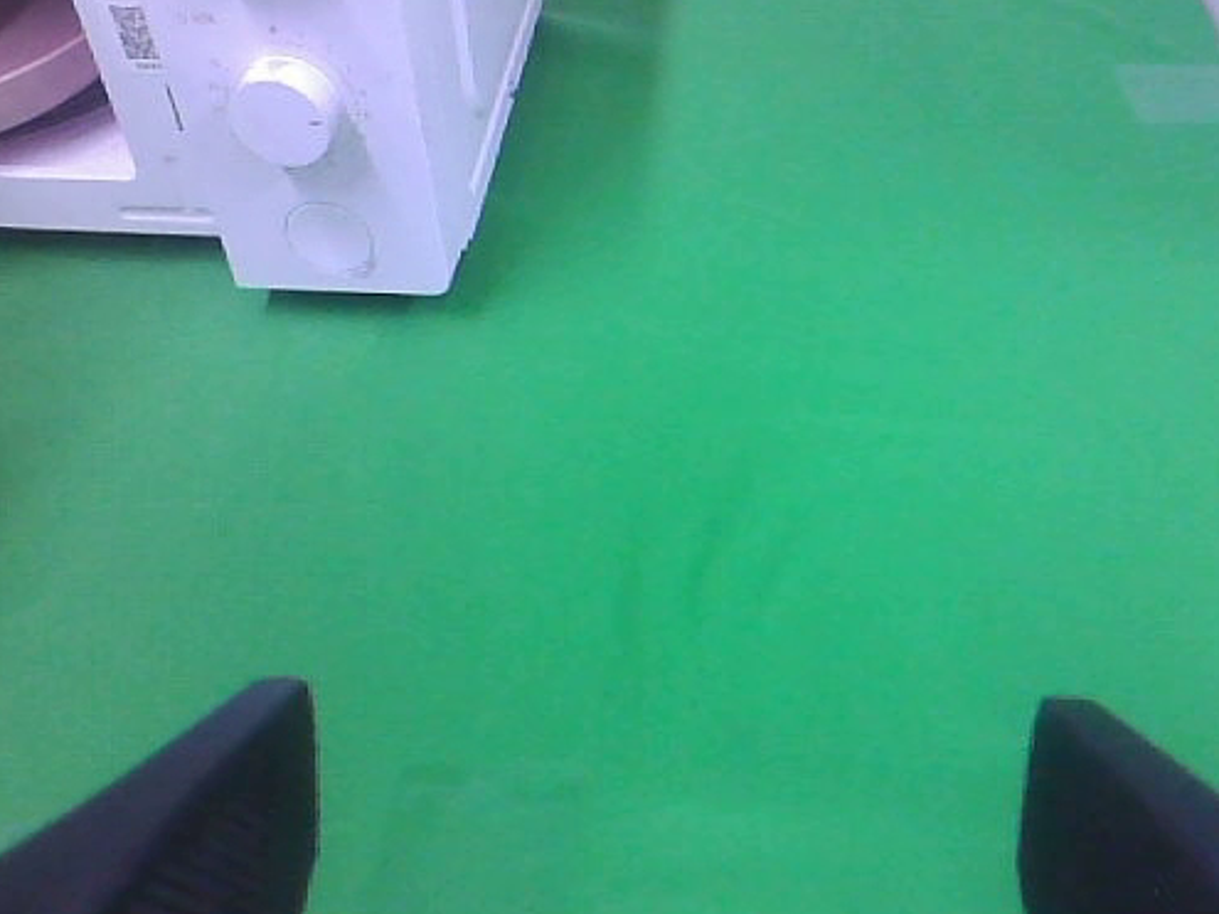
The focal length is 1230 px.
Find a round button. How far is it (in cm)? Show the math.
Pixel: (284, 109)
Opposite edges: (262, 158), (309, 64)
Size in pixels = sqrt((309 - 262)^2 + (158 - 64)^2) = 105 px
Physical size: about 3.9 cm
Distance from the camera = focal length * physical size / size in pixels = 1230 * 3.9 / 105 = 45.7 cm
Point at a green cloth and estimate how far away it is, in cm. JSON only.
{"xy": [875, 392], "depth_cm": 50.4}
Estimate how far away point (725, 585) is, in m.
0.438
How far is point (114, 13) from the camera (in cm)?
43.2
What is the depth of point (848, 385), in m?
0.508
